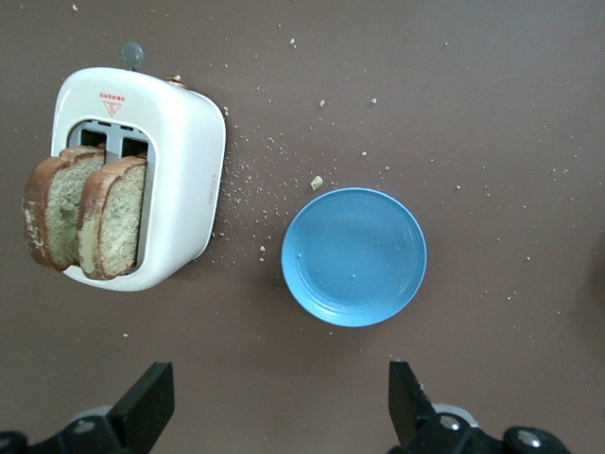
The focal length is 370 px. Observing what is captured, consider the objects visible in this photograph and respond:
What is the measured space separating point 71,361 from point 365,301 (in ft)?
1.57

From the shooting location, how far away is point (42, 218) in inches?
11.52

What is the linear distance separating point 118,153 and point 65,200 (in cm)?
6.8

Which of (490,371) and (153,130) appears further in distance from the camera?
(490,371)

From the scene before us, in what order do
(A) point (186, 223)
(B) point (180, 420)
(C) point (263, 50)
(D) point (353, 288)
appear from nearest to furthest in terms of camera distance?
(A) point (186, 223), (C) point (263, 50), (D) point (353, 288), (B) point (180, 420)

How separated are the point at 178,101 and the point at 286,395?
457 millimetres

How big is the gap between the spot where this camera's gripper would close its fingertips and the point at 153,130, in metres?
0.27

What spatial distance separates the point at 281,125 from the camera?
491mm

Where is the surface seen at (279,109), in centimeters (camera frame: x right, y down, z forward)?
(-3.5, -16.2, 48.7)

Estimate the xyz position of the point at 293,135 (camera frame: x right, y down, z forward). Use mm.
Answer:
(-16, -128, 494)

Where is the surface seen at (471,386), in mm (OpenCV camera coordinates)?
(254, 239, 558)

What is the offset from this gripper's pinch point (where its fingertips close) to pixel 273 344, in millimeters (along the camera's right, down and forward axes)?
(-39, 112, 396)

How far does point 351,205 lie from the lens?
1.639 ft

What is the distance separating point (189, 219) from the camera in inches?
16.21

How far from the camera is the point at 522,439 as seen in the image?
0.09 metres

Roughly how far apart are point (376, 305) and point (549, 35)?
0.41 metres

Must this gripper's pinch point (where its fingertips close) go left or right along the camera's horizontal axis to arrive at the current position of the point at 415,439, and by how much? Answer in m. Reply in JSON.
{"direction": "right", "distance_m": 0.040}

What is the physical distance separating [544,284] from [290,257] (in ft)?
1.20

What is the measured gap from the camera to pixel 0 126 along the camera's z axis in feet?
1.67

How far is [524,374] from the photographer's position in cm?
55.0

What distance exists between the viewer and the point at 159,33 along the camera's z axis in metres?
0.47

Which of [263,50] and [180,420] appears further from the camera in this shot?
[180,420]

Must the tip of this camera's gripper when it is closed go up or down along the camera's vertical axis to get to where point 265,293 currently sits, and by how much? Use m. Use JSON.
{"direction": "down", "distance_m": 0.030}

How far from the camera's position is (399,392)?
0.431 feet

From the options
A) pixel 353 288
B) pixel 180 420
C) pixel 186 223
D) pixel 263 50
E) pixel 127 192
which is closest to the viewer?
pixel 127 192

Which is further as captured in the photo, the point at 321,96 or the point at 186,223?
the point at 321,96

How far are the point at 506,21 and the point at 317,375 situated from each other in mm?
551
